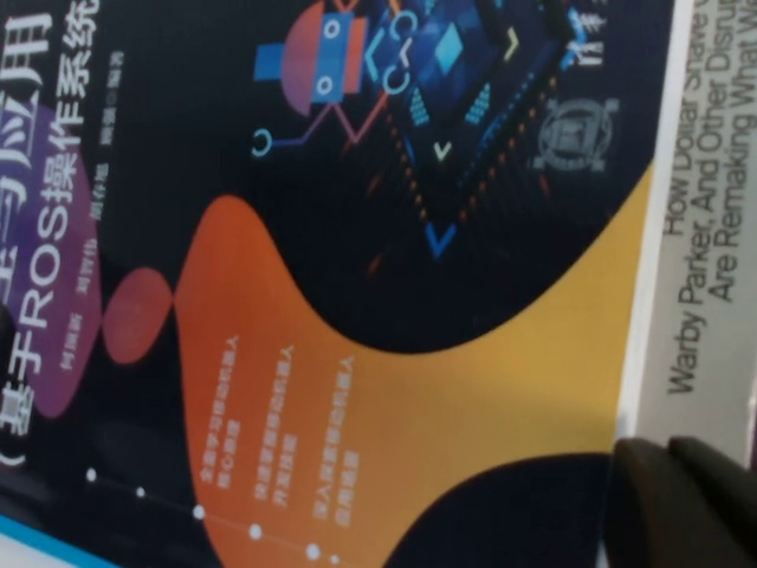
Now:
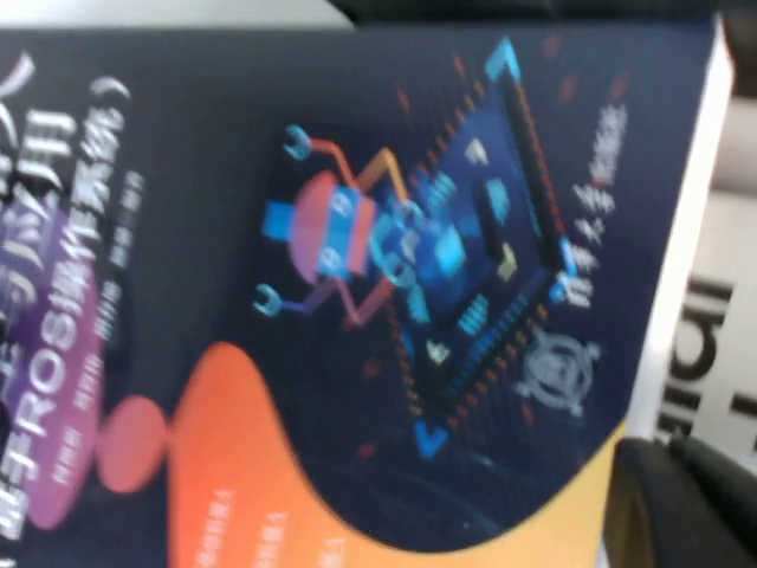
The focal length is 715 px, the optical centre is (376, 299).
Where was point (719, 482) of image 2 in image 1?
on the gripper
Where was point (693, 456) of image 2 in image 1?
on the gripper
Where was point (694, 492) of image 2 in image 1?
on the gripper
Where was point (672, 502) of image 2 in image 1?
on the gripper
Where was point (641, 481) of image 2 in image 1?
on the gripper
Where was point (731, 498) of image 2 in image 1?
on the gripper
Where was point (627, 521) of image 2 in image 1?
on the gripper
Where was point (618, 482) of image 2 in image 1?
on the gripper
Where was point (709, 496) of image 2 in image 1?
on the gripper
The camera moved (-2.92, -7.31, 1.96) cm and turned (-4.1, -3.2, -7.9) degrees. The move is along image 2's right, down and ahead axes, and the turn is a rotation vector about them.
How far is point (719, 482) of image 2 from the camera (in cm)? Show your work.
In image 1: it moves with the camera, so can't triangulate
Depth by eye ~ 9.8 cm
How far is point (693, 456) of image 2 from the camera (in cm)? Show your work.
In image 1: it moves with the camera, so can't triangulate
Depth by eye ~ 10.7 cm
